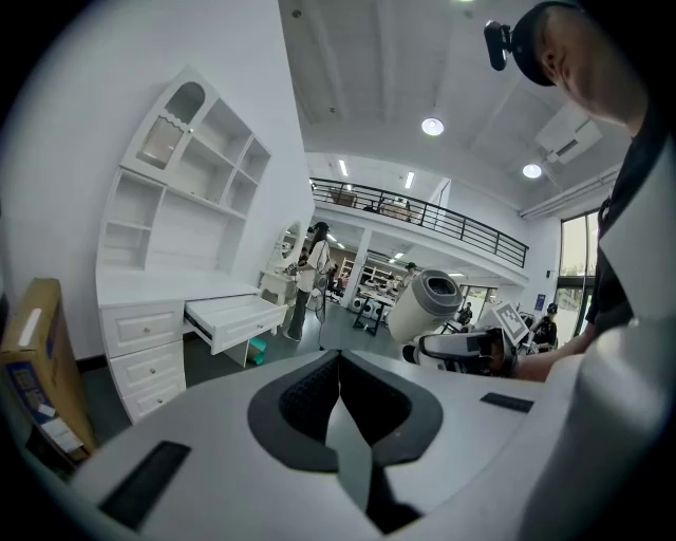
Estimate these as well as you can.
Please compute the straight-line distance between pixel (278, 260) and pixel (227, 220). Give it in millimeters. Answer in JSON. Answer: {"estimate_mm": 1039}
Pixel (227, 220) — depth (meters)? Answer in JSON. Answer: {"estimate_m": 1.27}
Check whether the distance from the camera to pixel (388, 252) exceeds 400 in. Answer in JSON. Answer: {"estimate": false}
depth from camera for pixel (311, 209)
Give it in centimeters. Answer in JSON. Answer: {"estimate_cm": 279}
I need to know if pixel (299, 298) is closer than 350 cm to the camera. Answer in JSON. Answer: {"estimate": true}
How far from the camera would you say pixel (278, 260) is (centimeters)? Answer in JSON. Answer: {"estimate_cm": 225}
